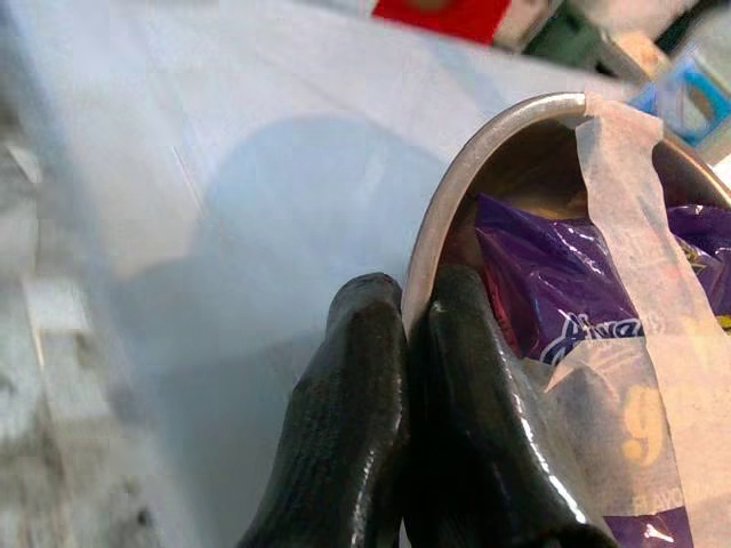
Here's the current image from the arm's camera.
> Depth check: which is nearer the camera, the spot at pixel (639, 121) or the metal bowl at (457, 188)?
the metal bowl at (457, 188)
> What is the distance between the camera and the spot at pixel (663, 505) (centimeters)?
9.0 cm
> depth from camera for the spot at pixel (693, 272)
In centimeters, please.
12.2 cm
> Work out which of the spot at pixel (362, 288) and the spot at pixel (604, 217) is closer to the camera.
the spot at pixel (362, 288)
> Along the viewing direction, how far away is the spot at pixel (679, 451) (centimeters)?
9.3 cm
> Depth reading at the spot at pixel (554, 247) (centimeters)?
11.0 cm
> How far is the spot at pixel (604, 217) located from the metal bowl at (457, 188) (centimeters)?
4.8 cm
